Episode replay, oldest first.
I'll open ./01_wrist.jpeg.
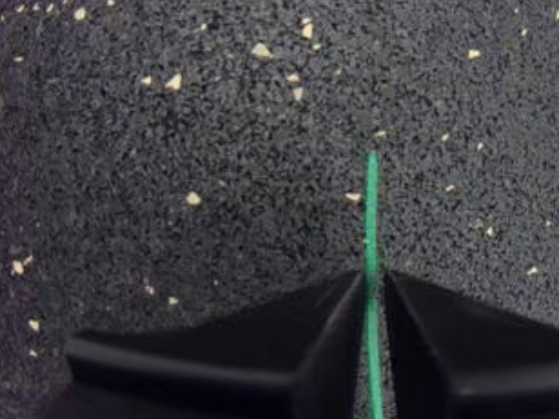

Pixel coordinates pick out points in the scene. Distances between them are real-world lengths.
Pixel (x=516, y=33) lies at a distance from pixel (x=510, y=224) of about 8.3 cm.
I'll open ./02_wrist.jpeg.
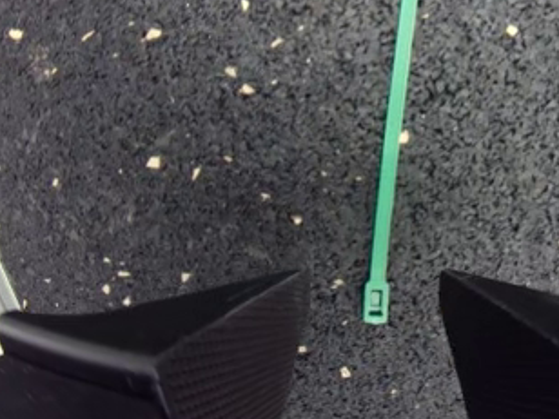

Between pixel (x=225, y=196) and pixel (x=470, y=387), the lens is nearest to pixel (x=470, y=387).
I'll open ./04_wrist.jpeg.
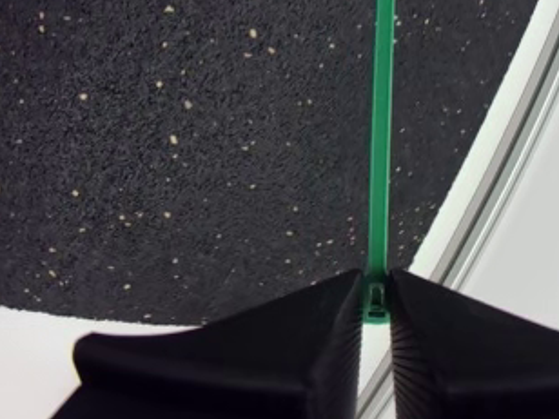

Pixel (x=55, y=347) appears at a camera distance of 32.1 cm.
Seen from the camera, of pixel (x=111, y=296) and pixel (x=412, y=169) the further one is pixel (x=412, y=169).
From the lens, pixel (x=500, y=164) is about 49.4 cm away.
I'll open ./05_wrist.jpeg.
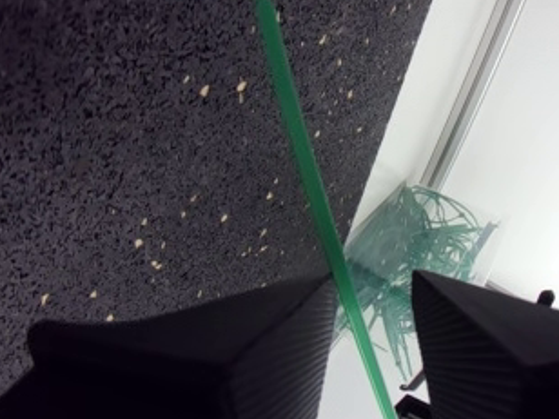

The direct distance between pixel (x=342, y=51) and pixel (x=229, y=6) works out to 10.1 cm.
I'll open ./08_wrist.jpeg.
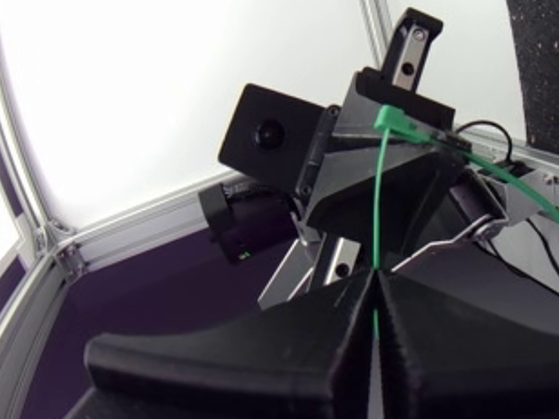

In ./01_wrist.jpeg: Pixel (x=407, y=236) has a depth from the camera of 14.3 cm.
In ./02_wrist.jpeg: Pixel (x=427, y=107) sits 12.1 cm from the camera.
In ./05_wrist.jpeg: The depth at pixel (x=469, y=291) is 7.6 cm.
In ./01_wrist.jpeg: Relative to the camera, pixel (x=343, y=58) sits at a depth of 13.8 cm.
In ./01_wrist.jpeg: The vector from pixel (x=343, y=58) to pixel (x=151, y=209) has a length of 8.5 cm.
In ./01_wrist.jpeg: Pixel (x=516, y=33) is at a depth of 14.2 cm.
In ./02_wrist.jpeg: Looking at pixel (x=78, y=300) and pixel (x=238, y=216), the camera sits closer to pixel (x=238, y=216).
